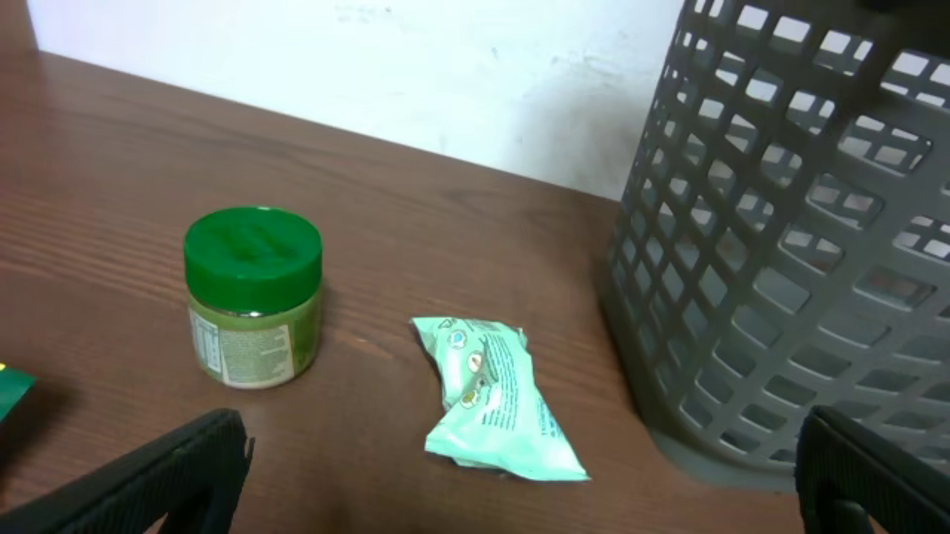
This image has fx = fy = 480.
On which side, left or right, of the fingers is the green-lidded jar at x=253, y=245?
Left
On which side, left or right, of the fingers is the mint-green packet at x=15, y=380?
Left
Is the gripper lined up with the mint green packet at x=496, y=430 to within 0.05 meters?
Nope
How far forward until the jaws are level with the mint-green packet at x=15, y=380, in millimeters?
85 millimeters
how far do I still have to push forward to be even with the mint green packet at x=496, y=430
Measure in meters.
0.109 meters
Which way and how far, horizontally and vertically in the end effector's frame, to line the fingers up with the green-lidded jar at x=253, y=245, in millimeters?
Left: 114 millimeters, down: 24 millimeters
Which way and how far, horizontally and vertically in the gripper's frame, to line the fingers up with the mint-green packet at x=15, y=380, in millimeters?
Left: 191 millimeters, down: 56 millimeters
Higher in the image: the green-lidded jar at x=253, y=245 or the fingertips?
The green-lidded jar at x=253, y=245
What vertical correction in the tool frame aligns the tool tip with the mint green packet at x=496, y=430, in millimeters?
Down: 107 millimeters
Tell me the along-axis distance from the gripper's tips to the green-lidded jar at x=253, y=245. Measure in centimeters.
15.2 centimeters
